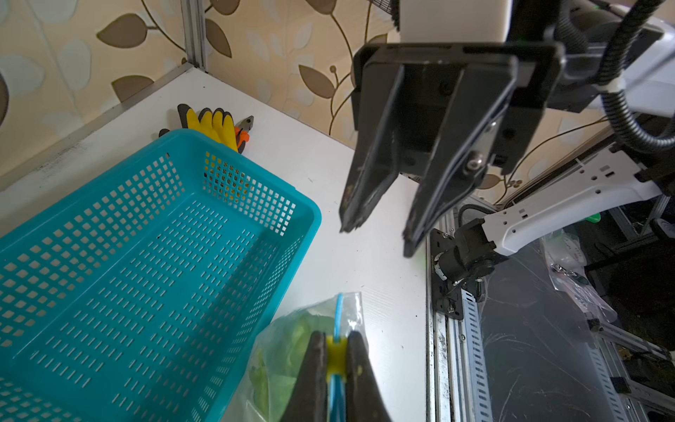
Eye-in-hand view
pixel (481, 260) camera distance: 43.4cm
pixel (252, 219) observed depth: 43.1cm
pixel (409, 217) → pixel (505, 131) length: 7.7cm
